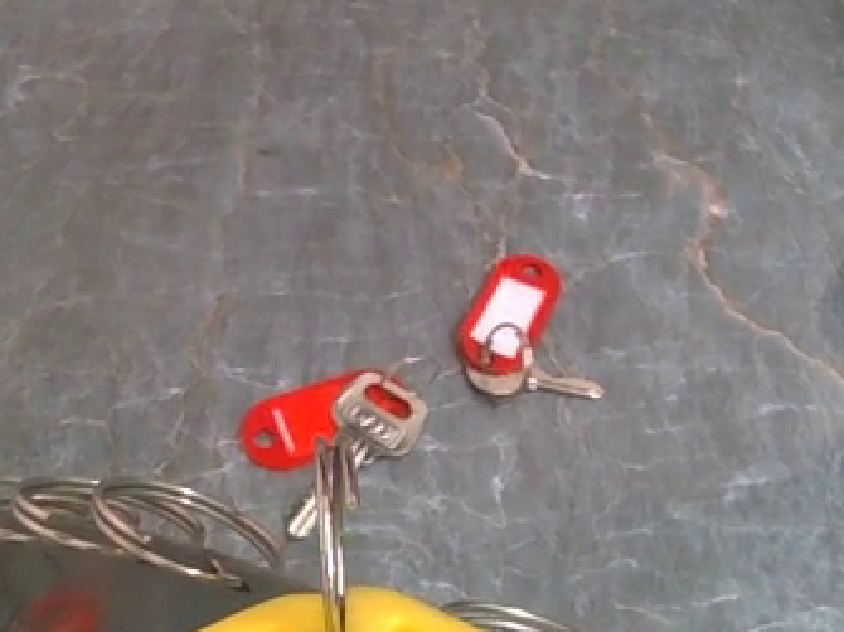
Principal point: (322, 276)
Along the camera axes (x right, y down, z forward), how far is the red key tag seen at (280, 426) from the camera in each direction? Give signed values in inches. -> (-0.5, 1.6, 10.9)
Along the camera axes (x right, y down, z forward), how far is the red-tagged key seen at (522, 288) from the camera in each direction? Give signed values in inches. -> (2.4, 0.1, 12.1)
